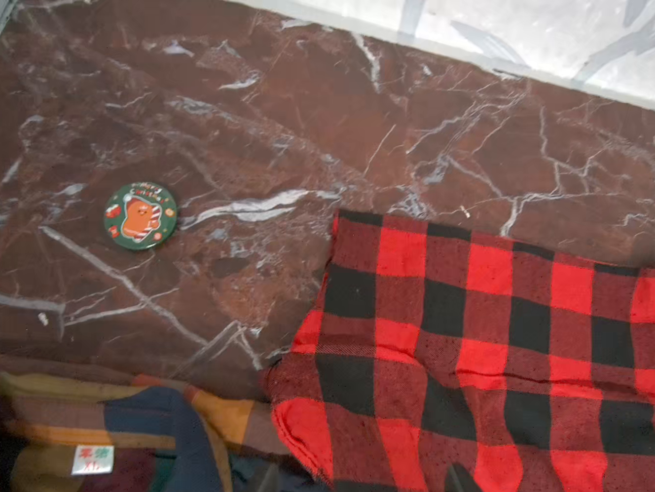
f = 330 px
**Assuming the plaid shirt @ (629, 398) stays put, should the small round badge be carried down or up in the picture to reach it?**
down

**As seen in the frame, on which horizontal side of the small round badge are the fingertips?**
right

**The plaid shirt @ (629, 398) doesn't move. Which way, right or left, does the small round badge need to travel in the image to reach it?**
right

